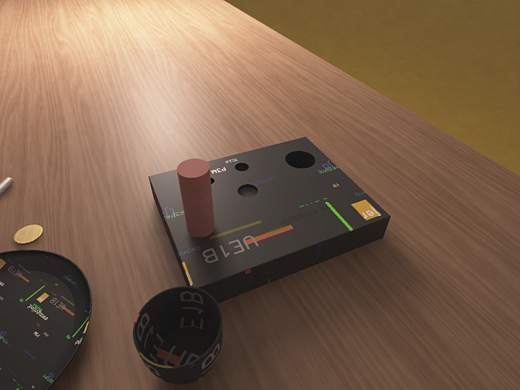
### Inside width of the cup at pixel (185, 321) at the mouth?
approximately 5 centimeters

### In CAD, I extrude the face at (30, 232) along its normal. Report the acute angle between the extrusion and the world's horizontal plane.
approximately 90 degrees

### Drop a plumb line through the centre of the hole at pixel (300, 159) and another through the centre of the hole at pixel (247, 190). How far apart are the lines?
approximately 8 centimeters

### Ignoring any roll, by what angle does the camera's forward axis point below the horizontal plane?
approximately 41 degrees

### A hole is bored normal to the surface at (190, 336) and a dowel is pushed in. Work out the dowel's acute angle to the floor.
approximately 90 degrees

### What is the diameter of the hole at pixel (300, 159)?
approximately 3 centimeters

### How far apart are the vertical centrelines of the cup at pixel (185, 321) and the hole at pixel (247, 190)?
approximately 15 centimeters

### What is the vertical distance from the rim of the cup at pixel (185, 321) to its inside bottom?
approximately 4 centimeters

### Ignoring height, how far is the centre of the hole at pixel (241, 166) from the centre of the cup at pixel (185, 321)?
approximately 19 centimeters

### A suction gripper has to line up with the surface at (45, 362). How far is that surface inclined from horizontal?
approximately 0 degrees

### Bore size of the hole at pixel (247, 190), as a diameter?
approximately 2 centimeters

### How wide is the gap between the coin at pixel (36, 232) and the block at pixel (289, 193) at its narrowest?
approximately 10 centimeters

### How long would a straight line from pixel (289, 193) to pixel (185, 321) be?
approximately 15 centimeters

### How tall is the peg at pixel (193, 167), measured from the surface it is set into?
approximately 6 centimeters

